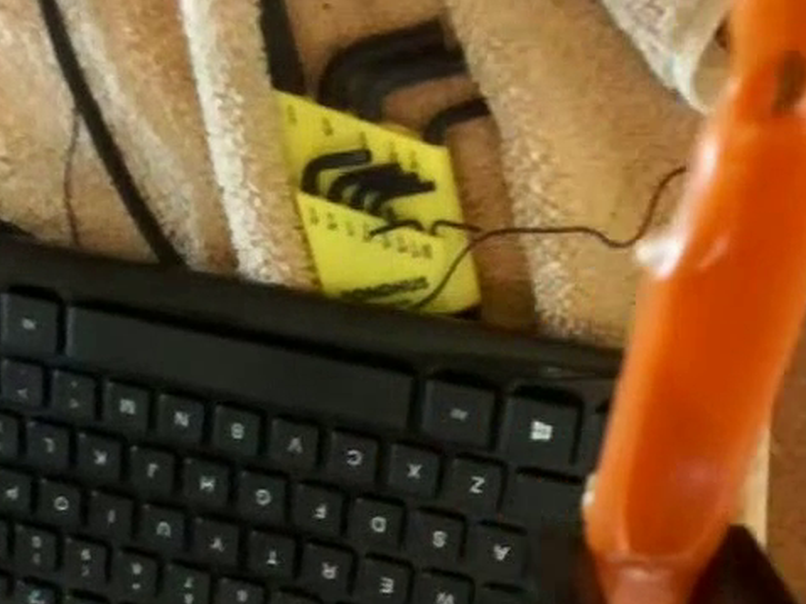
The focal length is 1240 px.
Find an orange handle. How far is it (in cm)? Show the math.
Pixel: (752, 216)
Opposite edges: (642, 274), (801, 327)
Size in the image = sqrt((801 - 642)^2 + (327 - 274)^2) = 168 px
Real size: about 1.7 cm
Distance from the camera = focal length * real size / size in the image = 1240 * 1.7 / 168 = 12.5 cm
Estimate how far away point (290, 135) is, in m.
0.35
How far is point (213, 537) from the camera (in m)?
0.39
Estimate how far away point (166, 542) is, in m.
0.39
